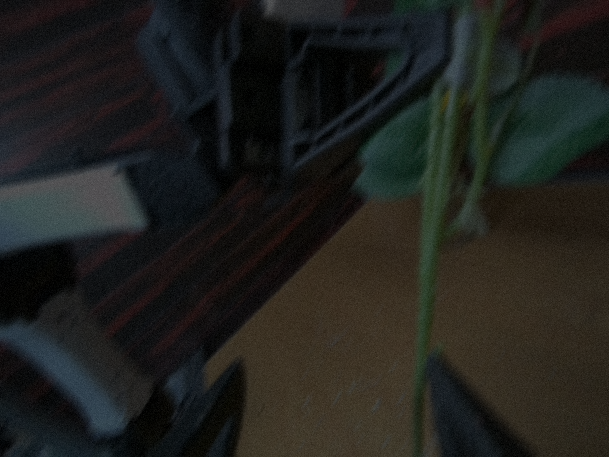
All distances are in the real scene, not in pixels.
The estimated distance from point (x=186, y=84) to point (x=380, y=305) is 0.417 metres.
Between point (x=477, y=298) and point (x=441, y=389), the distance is 0.345 metres.
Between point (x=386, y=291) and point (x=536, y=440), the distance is 0.276 metres.
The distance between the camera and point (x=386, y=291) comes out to 0.475 metres.
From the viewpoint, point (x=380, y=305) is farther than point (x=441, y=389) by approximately 0.378 metres.
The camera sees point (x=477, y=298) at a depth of 0.351 metres.
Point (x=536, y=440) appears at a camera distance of 0.214 metres.
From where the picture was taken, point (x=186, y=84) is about 0.196 metres away.
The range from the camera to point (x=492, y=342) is 0.295 metres.
